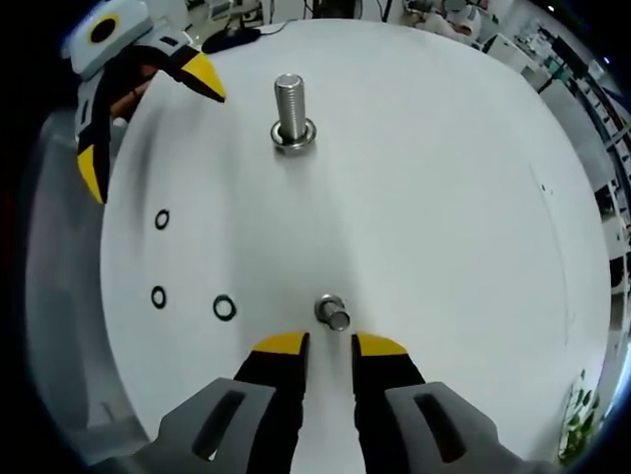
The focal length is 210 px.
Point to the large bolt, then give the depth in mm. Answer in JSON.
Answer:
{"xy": [290, 107], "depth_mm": 119}

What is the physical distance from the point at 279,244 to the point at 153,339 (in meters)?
0.141

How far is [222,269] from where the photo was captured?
142 millimetres

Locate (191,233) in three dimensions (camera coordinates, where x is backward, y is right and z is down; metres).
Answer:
(-0.149, -0.098, -0.003)

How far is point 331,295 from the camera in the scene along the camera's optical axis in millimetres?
137

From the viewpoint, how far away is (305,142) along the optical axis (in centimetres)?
15.1

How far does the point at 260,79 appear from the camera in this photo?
19.8 centimetres

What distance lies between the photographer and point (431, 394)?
0.154 feet

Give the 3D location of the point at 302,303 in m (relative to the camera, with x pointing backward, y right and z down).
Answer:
(-0.136, -0.008, 0.044)

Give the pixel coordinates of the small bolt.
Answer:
[334, 314]

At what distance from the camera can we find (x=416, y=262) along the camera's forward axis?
0.142 meters

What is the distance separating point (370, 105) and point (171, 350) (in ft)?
0.951

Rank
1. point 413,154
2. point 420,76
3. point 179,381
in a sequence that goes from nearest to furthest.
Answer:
point 179,381 < point 413,154 < point 420,76

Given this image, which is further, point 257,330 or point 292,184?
point 292,184

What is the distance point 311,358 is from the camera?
0.126m

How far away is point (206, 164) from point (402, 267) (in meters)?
0.182

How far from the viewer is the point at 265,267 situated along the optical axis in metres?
0.142

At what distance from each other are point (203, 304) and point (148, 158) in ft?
0.581

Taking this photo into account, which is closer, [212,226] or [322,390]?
[322,390]
